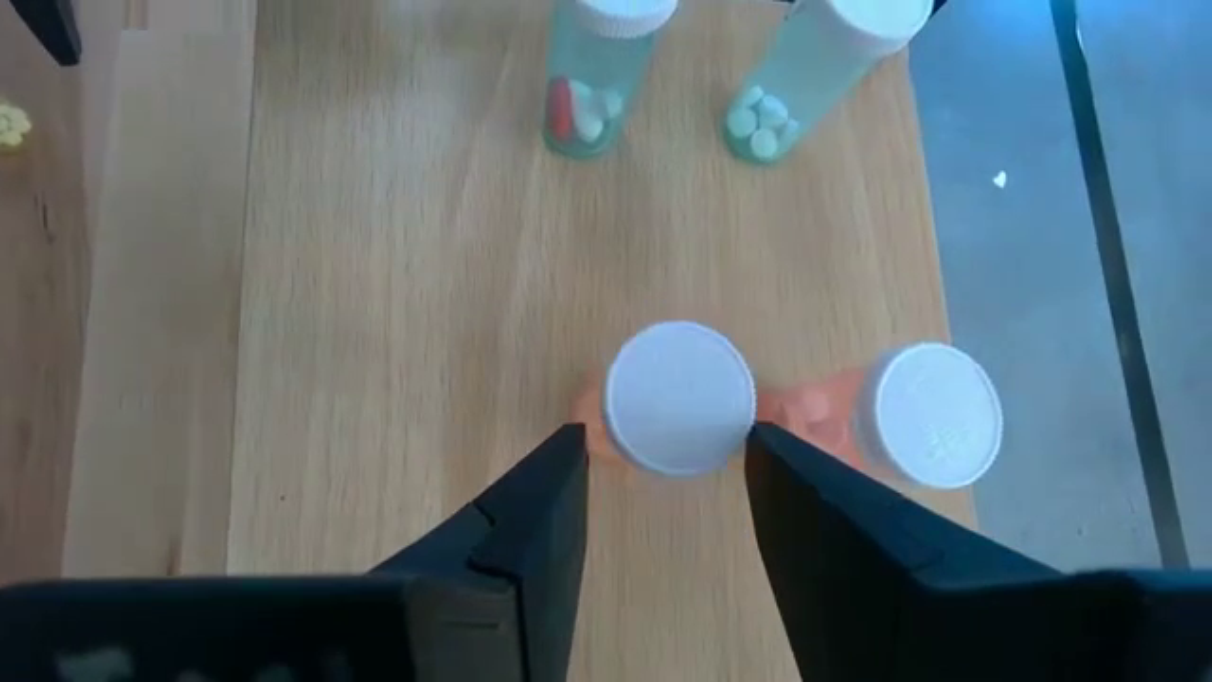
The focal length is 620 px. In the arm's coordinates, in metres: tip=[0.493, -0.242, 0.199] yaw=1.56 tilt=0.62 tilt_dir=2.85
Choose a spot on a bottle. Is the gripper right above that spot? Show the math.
Bottle: pixel (839, 35)
Spot straight below the gripper: (676, 445)
Error right in the picture ≈ 0.036 m
Error up in the picture ≈ 0.085 m
Picture right, in the arm's axes = (cos(yaw), sin(yaw)) = (cos(1.56), sin(1.56)) = (0.011, 1.000)
Picture up, in the arm's axes = (-sin(yaw), cos(yaw)) = (-1.000, 0.011)
Move = error right * picture right + error up * picture up = 0.036 * (0.011, 1.000) + 0.085 * (-1.000, 0.011) = (-0.085, 0.037) m
Goal = tip + move = (0.493, -0.242) + (-0.085, 0.037) = (0.408, -0.205) m
Distance to move = sqrt((-0.085)^2 + 0.037^2) = 0.093 m
Lined up (within 0.02 m)? 0.093 >= 0.02, so no
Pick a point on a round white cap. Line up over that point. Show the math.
Round white cap: pixel (885, 29)
Spot straight below the gripper: (676, 445)
Error right in the picture ≈ 0.043 m
Error up in the picture ≈ 0.084 m
Picture right, in the arm's axes = (cos(yaw), sin(yaw)) = (cos(1.56), sin(1.56)) = (0.011, 1.000)
Picture up, in the arm's axes = (-sin(yaw), cos(yaw)) = (-1.000, 0.011)
Move = error right * picture right + error up * picture up = 0.043 * (0.011, 1.000) + 0.084 * (-1.000, 0.011) = (-0.084, 0.044) m
Goal = tip + move = (0.493, -0.242) + (-0.084, 0.044) = (0.409, -0.198) m
Distance to move = sqrt((-0.084)^2 + 0.044^2) = 0.095 m
Lined up before the move (within 0.02 m)? 0.095 >= 0.02, so no
